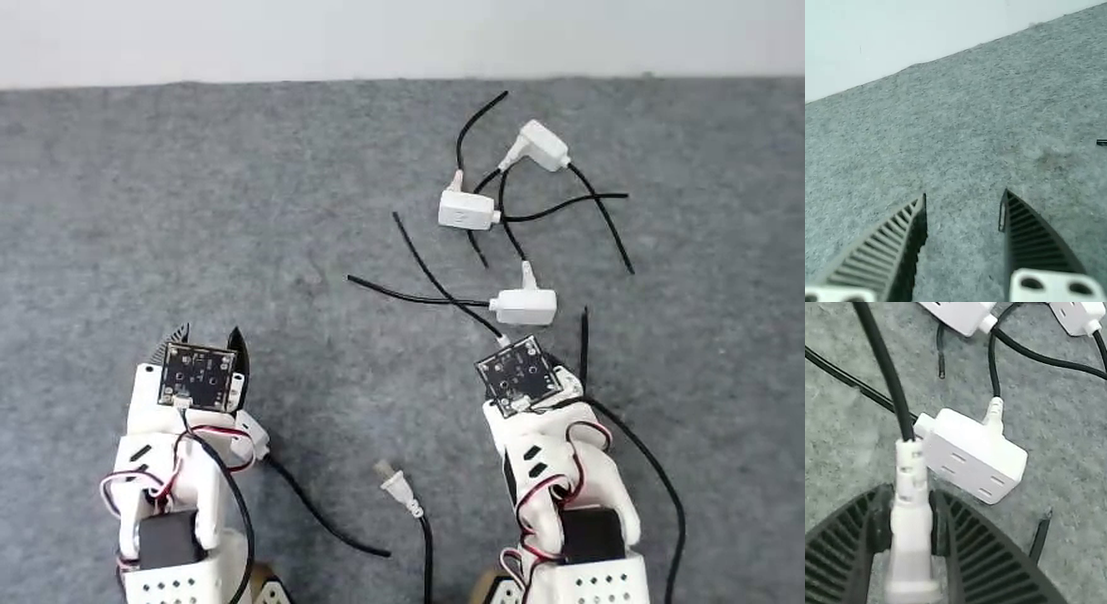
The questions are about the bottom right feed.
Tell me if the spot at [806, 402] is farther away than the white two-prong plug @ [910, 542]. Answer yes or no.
yes

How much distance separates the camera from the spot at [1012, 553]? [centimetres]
roughly 10.1 centimetres

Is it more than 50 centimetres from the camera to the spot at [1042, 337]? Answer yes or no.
no

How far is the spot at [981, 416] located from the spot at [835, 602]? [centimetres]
roughly 17.5 centimetres

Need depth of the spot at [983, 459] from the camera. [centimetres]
roughly 19.7 centimetres

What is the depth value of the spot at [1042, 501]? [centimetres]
roughly 23.9 centimetres

